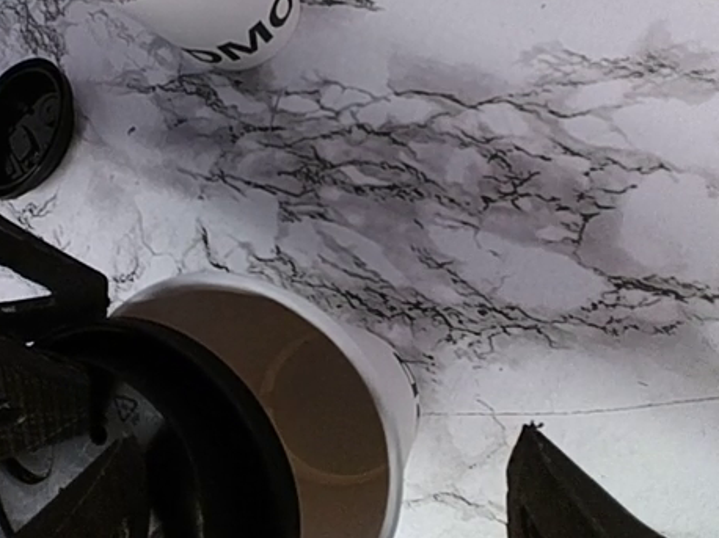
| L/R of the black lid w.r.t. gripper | left |
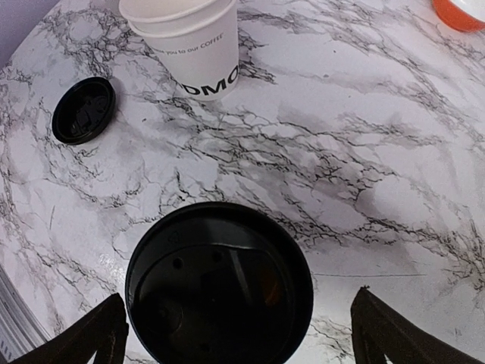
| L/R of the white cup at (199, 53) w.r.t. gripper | left |
